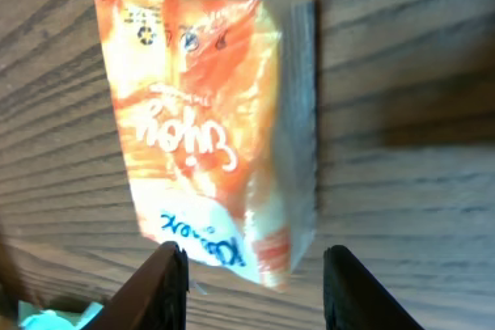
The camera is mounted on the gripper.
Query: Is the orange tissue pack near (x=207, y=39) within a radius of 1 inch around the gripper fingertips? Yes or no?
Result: No
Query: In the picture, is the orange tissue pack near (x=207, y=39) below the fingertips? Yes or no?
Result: No
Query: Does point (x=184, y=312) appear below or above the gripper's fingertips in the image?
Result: Below
